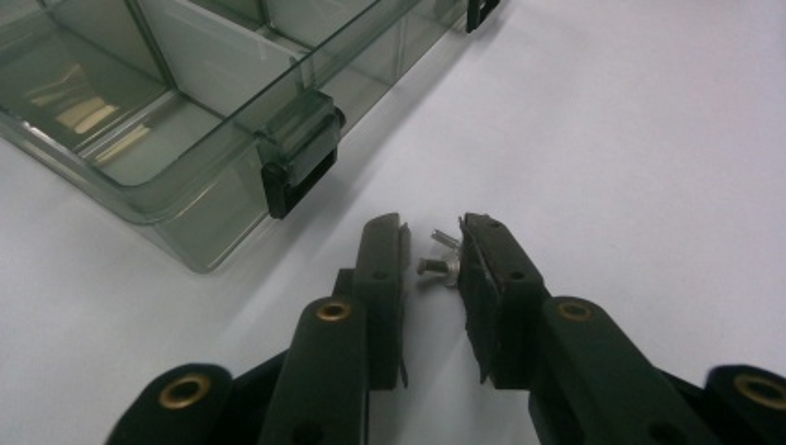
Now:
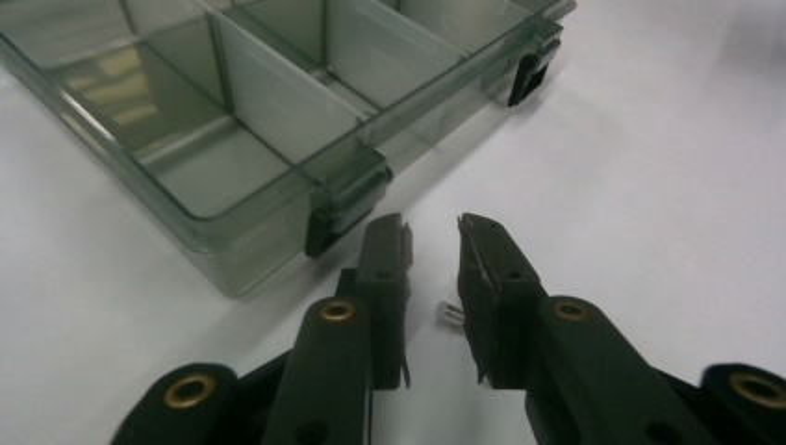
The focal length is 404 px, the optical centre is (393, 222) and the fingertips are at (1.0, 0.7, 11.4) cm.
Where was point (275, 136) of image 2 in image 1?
[220, 102]
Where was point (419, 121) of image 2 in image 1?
[365, 56]
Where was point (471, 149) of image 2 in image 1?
[434, 83]
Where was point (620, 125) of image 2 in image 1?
[588, 33]
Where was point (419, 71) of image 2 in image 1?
[360, 5]
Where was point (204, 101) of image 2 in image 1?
[143, 79]
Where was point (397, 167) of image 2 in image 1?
[356, 112]
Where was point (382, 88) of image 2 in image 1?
[324, 31]
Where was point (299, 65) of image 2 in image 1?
[229, 18]
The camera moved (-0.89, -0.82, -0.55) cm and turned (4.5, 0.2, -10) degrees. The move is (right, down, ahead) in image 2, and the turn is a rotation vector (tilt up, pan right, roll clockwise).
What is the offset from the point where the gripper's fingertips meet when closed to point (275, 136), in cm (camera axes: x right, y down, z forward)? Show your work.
In image 1: (220, 102)
Lens distortion: small
With the camera's turn undone = (220, 102) rotated by (-4.5, -0.2, 10) degrees = (243, 108)
Parallax in x = 243 - 275 = -32 px
Pixels from centre = 243 - 393 = -150 px
Depth = (focal length * move right - pixels from centre * move ahead) / parallax = (404 * (-0.89) - (-150) * (-0.55)) / (-32) = (-359.56 - 82.5) / (-32) = -442.06 / (-32) = 13.8 cm
Right of the camera = (x - centre x) * depth / focal length = (275 - 393) * 13.8 / 404 = -4.0 cm
Down from the camera = (y - centre y) * depth / focal length = (136 - 222) * 13.8 / 404 = -2.9 cm
From the fingertips = (right, down, depth) - fingertips = (-4.0, -2.9, 13.8) - (1.0, 0.7, 11.4) = (-5.0, -3.6, 2.4) cm
If I closed now, would that point be between the fingertips? no
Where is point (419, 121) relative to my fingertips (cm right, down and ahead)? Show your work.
In image 1: (365, 56)
Lens distortion: small
With the camera's turn undone = (365, 56) rotated by (-4.5, -0.2, 10) degrees = (390, 89)
Parallax in y = 89 - 121 = -32 px
Pixels from centre = 89 - 222 = -133 px
Depth = (focal length * move down - pixels from centre * move ahead) / parallax = (404 * (-0.82) - (-133) * (-0.55)) / (-32) = (-331.28 - 73.15) / (-32) = -404.43 / (-32) = 12.6 cm
Right of the camera = (x - centre x) * depth / focal length = (419 - 393) * 12.6 / 404 = 0.8 cm
Down from the camera = (y - centre y) * depth / focal length = (121 - 222) * 12.6 / 404 = -3.1 cm
From the fingertips = (right, down, depth) - fingertips = (0.8, -3.1, 12.6) - (1.0, 0.7, 11.4) = (-0.2, -3.8, 1.2) cm
If I closed now, would that point be between the fingertips? no
